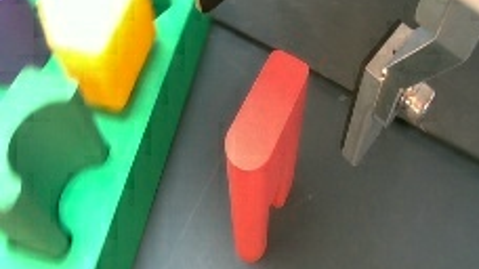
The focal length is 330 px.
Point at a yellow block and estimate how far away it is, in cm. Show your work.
Position in the image: (97, 19)
Edge pixels: (55, 53), (151, 24)
Size in the image = √((151 − 55)² + (53 − 24)²) = 100 px
Physical size ≈ 6.6 cm
Depth = focal length × physical size ÷ size in the image = 330 × 6.6 ÷ 100 = 21.8 cm
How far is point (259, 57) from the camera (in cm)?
32.7
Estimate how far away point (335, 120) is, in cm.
29.4
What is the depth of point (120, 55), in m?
0.208
